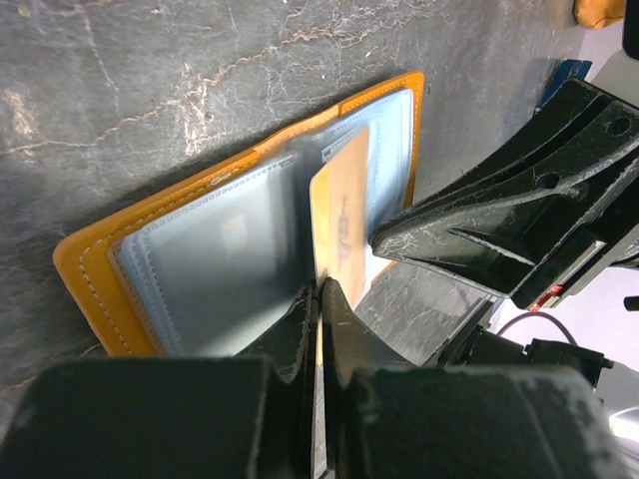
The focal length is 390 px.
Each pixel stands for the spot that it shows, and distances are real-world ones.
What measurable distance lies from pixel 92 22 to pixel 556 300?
218mm

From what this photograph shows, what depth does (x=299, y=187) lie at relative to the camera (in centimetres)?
13.4

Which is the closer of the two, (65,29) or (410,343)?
(65,29)

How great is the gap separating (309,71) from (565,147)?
4.65 inches

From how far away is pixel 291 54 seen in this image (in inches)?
4.79

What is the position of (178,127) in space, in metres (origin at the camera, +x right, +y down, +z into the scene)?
(-0.037, -0.029, 0.099)

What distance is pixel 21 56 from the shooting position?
0.070 meters

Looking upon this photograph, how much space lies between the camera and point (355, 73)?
5.95 inches

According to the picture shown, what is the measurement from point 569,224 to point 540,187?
26 millimetres

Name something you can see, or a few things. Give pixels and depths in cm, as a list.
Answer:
- tan credit card [344,215]: 15.3 cm

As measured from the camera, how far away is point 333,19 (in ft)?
0.435

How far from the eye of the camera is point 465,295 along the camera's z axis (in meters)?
0.440

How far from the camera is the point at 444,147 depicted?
0.821ft

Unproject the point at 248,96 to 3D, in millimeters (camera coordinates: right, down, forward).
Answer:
(-22, -42, 113)

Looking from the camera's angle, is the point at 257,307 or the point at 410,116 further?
the point at 410,116

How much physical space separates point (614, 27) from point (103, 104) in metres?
0.735

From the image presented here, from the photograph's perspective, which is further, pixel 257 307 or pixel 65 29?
pixel 257 307

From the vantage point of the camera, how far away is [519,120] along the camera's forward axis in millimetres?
396
